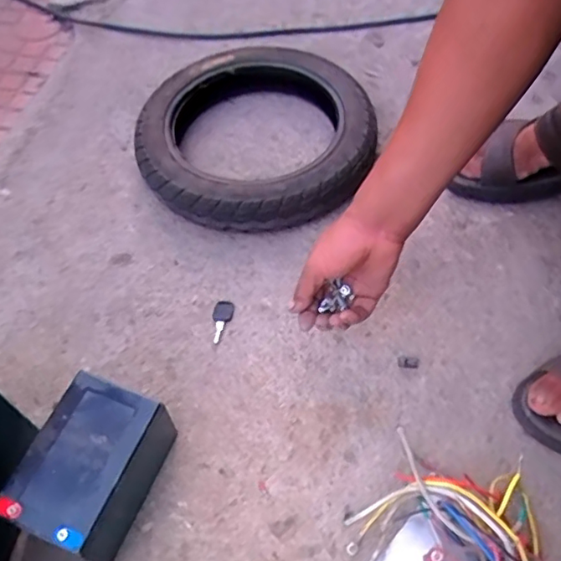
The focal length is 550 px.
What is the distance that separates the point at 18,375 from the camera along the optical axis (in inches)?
26.32

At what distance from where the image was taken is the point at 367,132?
0.813 meters

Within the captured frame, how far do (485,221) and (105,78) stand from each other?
0.734 meters

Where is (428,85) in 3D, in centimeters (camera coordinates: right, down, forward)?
(13.0, -17.1, 48.5)

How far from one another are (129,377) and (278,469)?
21.1 cm

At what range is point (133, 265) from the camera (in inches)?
30.19

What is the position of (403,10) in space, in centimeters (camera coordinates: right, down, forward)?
(24.4, -53.7, 109.7)

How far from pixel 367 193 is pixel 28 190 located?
57.1cm

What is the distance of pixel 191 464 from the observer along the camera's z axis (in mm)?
611

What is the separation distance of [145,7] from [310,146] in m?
0.588

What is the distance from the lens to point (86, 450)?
0.521 meters

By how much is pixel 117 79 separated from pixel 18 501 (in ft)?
2.592

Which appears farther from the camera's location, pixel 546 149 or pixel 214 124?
pixel 214 124

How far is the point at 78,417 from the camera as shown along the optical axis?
21.06 inches

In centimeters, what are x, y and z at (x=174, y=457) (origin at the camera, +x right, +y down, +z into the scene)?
(-11.8, 19.7, 61.4)

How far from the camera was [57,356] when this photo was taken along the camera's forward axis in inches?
26.94

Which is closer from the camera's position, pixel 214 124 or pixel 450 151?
pixel 450 151

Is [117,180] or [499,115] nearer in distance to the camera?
[499,115]

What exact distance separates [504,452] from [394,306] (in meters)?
0.211

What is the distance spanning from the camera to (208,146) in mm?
902

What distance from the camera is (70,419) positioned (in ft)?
1.751

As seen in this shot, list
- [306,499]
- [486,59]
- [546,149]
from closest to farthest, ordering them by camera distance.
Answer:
1. [486,59]
2. [306,499]
3. [546,149]

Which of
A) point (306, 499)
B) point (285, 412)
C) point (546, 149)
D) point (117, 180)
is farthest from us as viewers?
point (117, 180)
